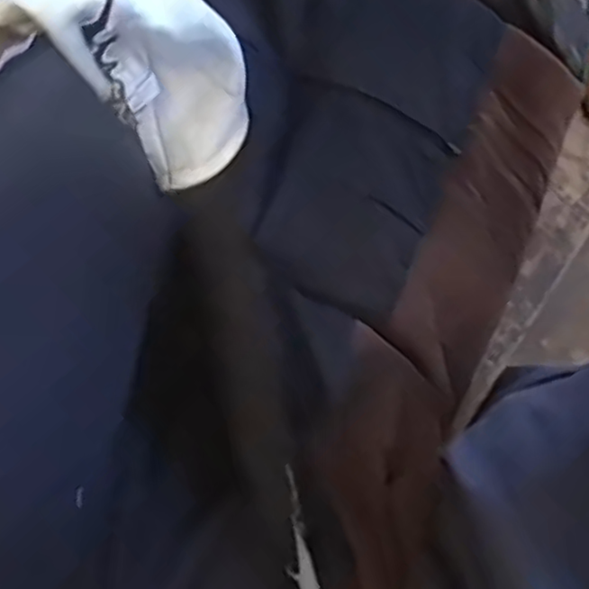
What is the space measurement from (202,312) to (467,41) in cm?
40.9

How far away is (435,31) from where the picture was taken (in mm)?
619

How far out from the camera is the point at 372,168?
0.617 metres

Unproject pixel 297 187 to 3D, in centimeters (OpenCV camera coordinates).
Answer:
(0.4, -10.3, 60.8)

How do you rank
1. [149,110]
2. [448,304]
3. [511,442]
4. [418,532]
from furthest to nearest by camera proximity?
[448,304], [418,532], [511,442], [149,110]

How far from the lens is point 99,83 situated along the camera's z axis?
12.34 inches

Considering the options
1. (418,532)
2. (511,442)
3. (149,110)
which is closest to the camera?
(149,110)

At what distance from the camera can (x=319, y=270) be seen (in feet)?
1.990

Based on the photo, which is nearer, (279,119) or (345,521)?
(345,521)

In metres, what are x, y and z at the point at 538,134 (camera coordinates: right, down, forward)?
(0.255, -0.169, 0.667)

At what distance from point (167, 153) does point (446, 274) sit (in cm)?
31.7

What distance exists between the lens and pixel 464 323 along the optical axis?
0.603 metres

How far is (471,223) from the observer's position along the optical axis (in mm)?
628

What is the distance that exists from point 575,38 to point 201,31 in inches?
21.19

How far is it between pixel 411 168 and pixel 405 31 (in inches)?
5.31

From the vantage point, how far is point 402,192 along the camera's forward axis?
61.7cm

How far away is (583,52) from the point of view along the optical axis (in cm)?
70.0

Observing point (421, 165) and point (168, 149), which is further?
point (421, 165)

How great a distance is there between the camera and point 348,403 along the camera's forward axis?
0.490m

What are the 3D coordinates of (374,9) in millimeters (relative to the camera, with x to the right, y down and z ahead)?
(78, -279, 609)

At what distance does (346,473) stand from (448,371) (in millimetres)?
182

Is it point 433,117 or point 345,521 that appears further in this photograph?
point 433,117

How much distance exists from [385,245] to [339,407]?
19.2 cm
